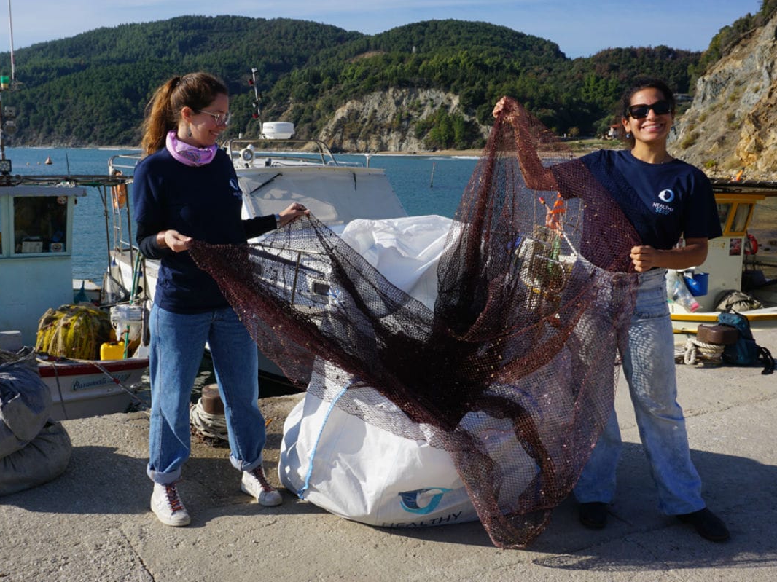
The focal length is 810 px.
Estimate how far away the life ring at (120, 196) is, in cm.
1140.6
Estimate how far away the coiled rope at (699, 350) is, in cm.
591.8
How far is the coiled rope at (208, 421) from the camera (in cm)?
421.9
